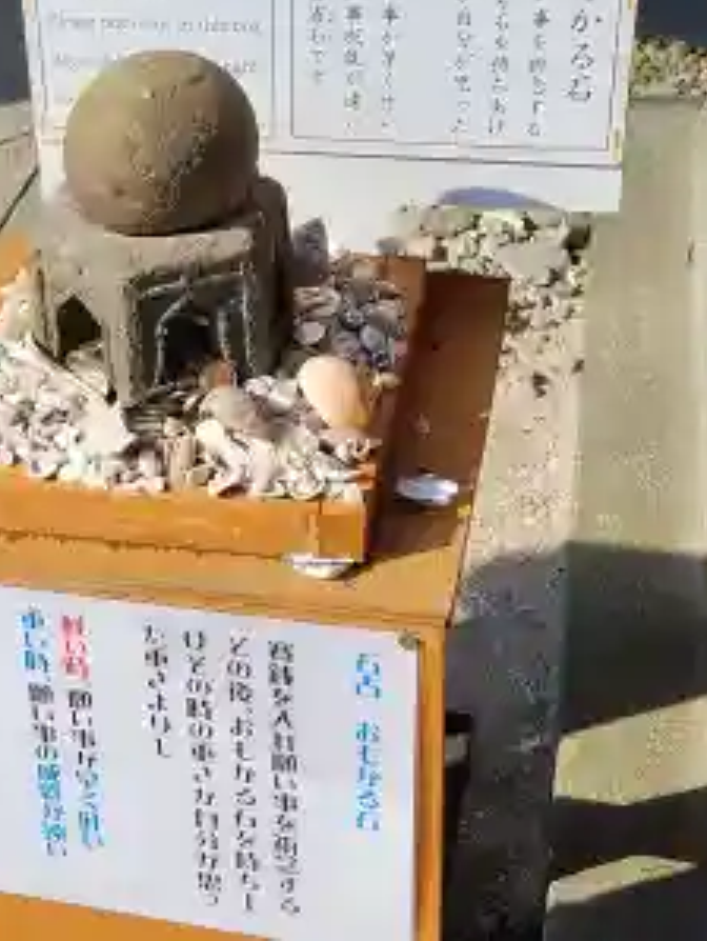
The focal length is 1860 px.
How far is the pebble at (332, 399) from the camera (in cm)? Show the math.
Edge pixels: (333, 354), (334, 431)
Physical size ≈ 8.7 cm
Apparent size = √((334 - 333)² + (431 - 354)²) = 77 px
Distance = focal length × physical size / apparent size = 1860 × 8.7 / 77 = 210.2 cm
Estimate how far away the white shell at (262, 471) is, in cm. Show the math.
Edge pixels: (265, 441), (262, 495)
Physical size ≈ 6.0 cm
Apparent size = √((265 - 262)² + (495 - 441)²) = 54 px
Distance = focal length × physical size / apparent size = 1860 × 6.0 / 54 = 206.7 cm
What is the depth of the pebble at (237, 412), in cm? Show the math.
Edge pixels: (209, 390), (273, 434)
Physical size ≈ 8.8 cm
Apparent size = √((273 - 209)² + (434 - 390)²) = 78 px
Distance = focal length × physical size / apparent size = 1860 × 8.8 / 78 = 209.8 cm
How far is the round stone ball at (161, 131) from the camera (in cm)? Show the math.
Edge pixels: (62, 140), (259, 140)
Physical size ≈ 22.1 cm
Apparent size = 259 - 62 = 197 px
Distance = focal length × physical size / apparent size = 1860 × 22.1 / 197 = 208.7 cm
